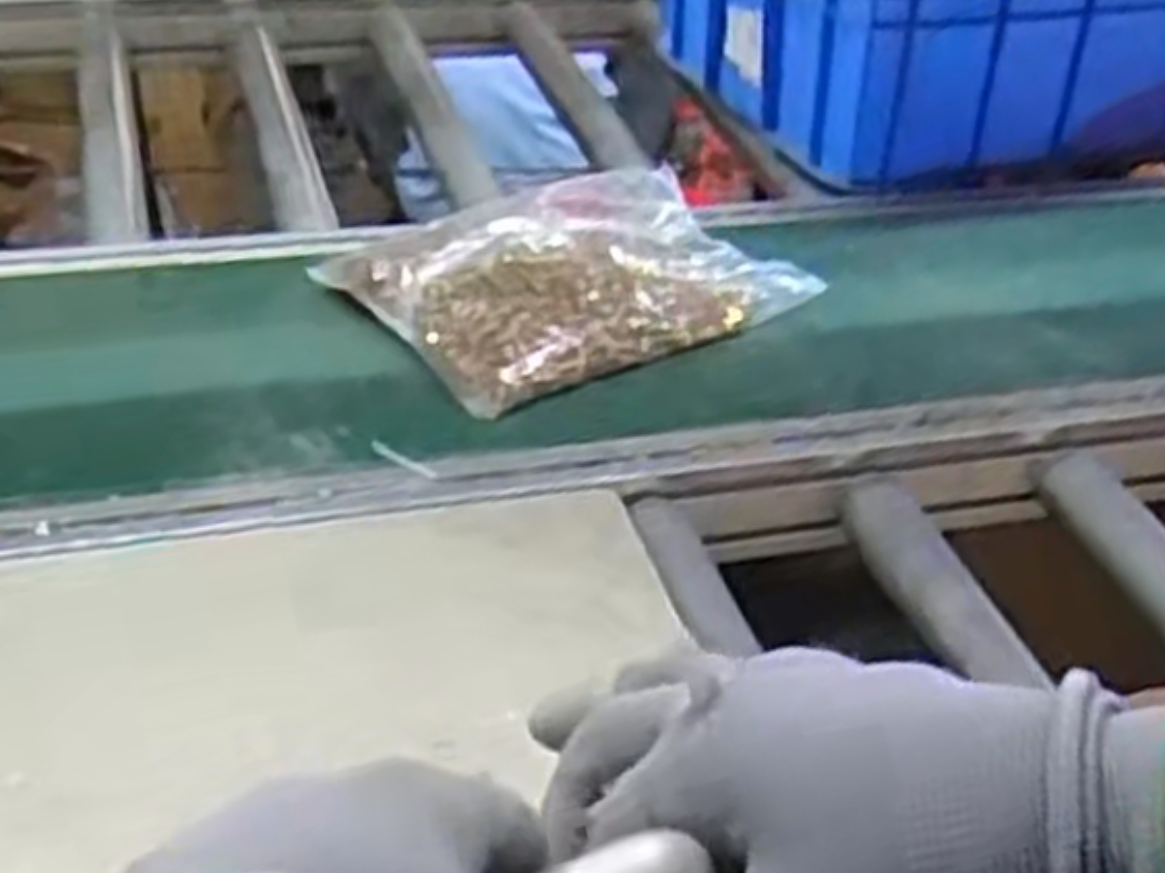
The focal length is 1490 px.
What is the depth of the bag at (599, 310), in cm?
107.9
